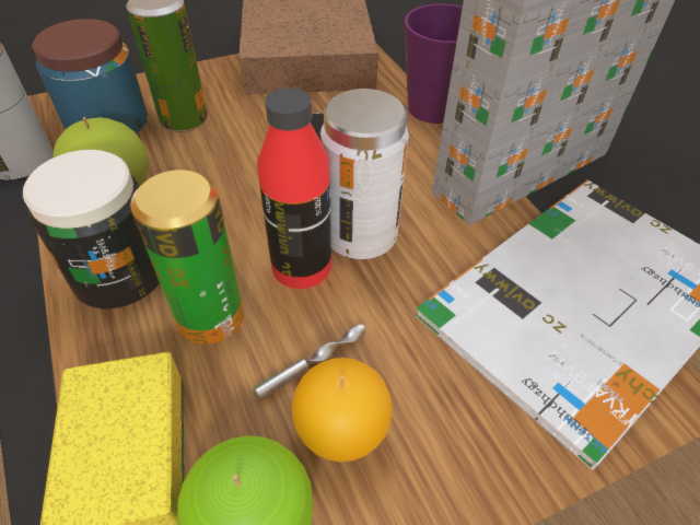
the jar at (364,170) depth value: 40.5 cm
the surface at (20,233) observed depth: 50.3 cm
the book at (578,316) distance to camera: 43.7 cm
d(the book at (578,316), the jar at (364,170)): 20.5 cm
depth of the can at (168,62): 54.1 cm
